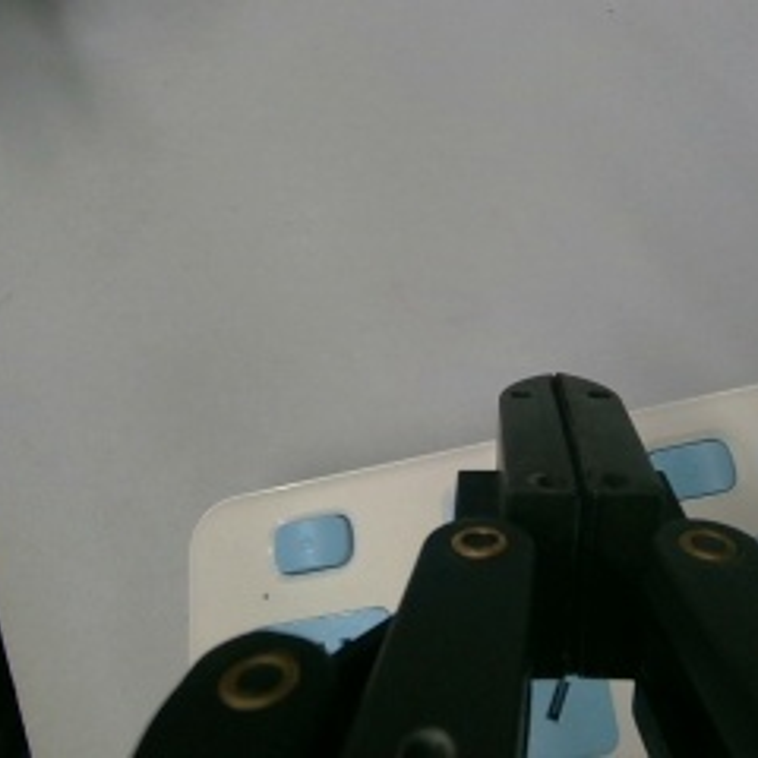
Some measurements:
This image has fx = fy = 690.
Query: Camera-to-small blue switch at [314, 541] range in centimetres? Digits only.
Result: 15.4
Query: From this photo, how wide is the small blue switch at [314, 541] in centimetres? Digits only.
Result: 1.1
